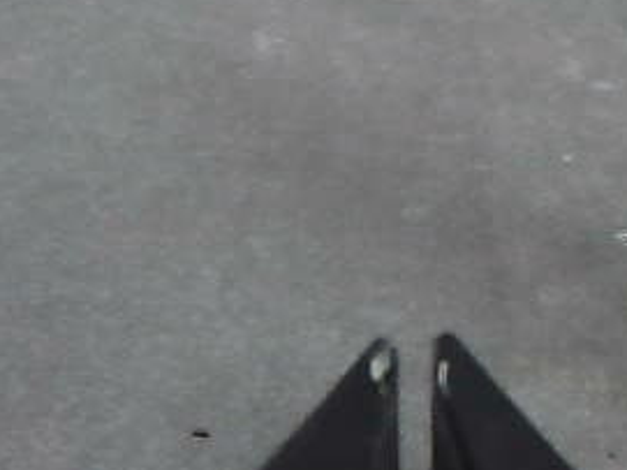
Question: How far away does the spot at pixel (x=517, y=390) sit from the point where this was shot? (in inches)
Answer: 11.0

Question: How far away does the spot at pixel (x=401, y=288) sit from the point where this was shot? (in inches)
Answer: 12.1

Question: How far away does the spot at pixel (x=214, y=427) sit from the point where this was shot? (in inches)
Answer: 10.6

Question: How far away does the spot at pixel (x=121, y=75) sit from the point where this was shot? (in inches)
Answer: 15.3

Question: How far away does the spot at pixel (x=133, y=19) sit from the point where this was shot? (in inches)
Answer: 16.6

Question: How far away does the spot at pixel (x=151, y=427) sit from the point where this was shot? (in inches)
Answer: 10.6

